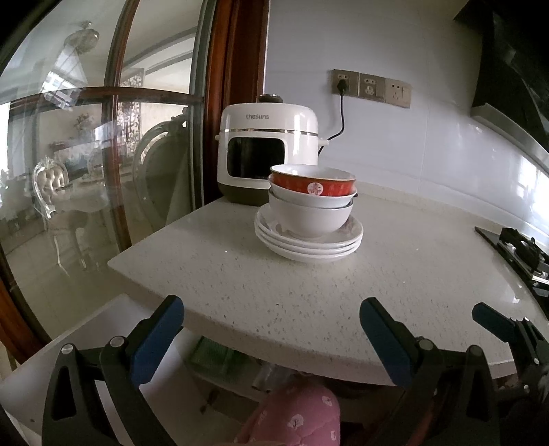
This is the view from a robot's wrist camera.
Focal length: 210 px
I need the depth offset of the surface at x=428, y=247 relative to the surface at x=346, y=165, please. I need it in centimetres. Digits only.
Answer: -29
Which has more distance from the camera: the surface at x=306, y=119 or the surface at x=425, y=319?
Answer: surface at x=306, y=119
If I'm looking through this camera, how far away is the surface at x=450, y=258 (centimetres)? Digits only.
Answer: 28
